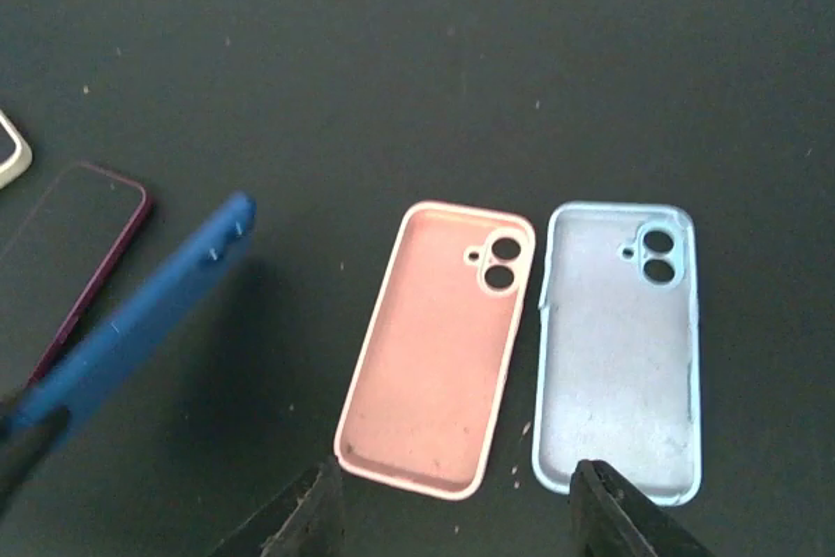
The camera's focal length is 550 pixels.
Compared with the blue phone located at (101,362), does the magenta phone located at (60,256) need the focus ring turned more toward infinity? yes
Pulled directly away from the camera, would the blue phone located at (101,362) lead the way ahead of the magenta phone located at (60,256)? no
